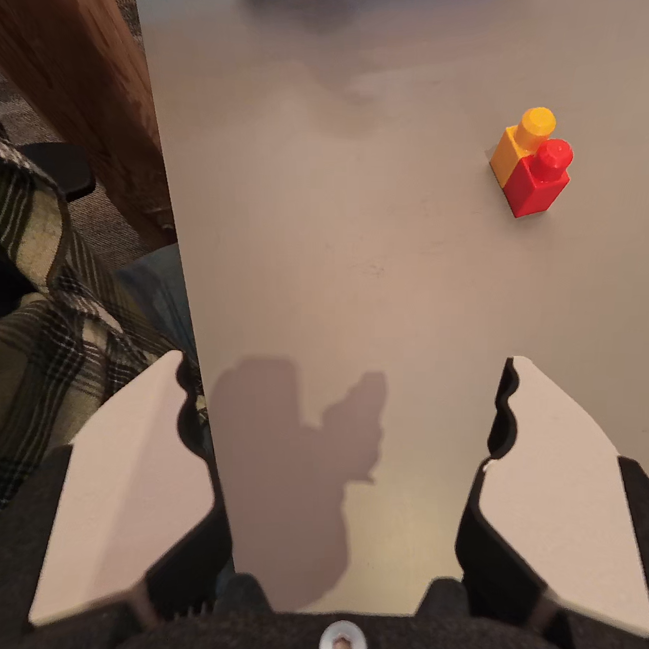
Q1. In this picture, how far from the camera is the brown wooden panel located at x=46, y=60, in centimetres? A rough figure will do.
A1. about 70 centimetres

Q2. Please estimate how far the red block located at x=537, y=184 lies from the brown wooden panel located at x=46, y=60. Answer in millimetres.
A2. about 767 millimetres

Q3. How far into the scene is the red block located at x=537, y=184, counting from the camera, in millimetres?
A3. about 326 millimetres

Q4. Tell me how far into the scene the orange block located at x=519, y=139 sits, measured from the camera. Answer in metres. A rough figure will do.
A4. about 0.34 metres

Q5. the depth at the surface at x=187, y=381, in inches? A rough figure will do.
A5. about 5 inches

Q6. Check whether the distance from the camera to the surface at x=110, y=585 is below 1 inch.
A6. nope

